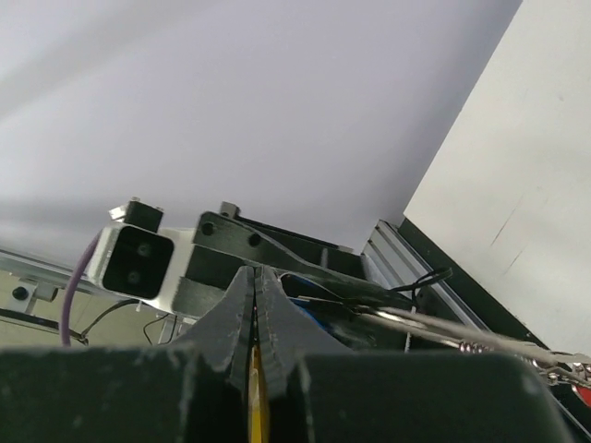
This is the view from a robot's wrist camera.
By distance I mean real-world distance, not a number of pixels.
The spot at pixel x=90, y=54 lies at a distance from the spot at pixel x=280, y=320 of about 62.4 cm.
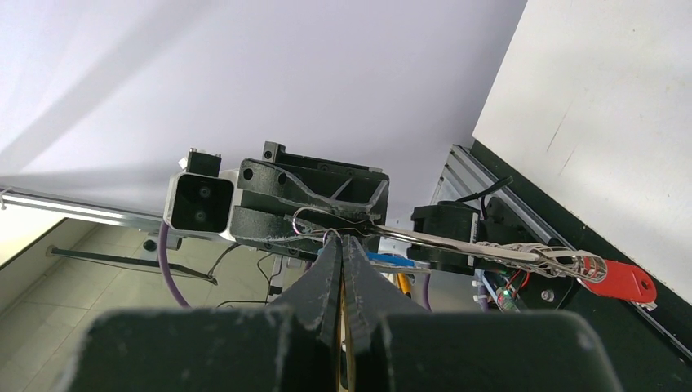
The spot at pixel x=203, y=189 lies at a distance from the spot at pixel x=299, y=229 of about 11.0 cm.
